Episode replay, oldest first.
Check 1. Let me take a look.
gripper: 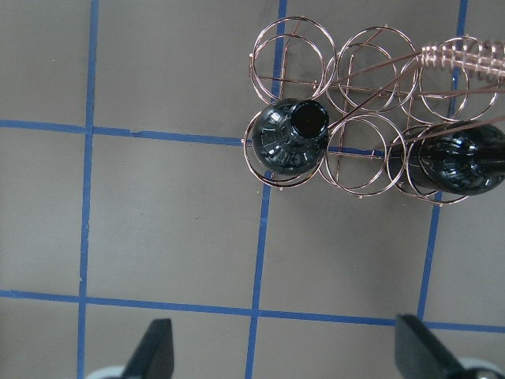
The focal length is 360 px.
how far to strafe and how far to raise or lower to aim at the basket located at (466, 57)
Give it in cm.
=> right: 9.0 centimetres; up: 12.1 centimetres
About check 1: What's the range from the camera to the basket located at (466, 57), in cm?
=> around 17.4 centimetres
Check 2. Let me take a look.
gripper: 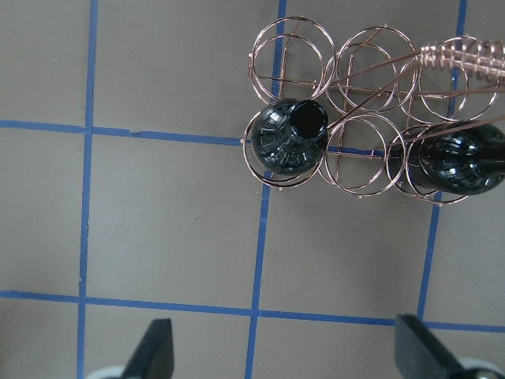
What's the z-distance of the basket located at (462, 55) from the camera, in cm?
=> around 17.3 centimetres
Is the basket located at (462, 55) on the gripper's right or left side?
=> right
